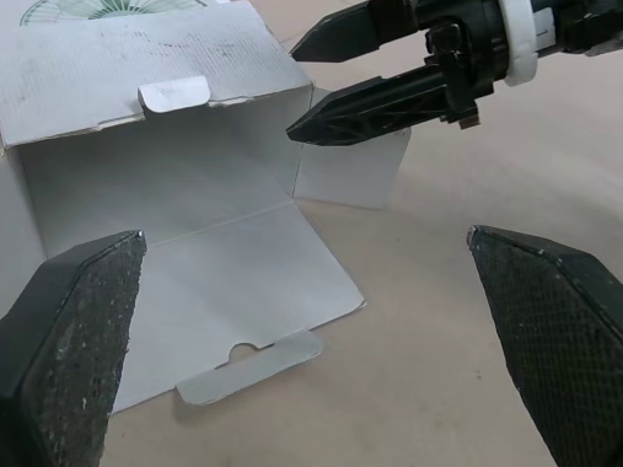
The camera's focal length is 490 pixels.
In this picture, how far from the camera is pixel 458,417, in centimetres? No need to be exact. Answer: 22
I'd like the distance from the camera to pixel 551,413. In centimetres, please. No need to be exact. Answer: 8
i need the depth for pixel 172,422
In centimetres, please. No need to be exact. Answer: 20
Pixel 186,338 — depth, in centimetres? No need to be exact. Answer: 22
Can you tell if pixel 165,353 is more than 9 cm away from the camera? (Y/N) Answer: Y
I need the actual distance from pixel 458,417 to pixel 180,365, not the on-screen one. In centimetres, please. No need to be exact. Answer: 13
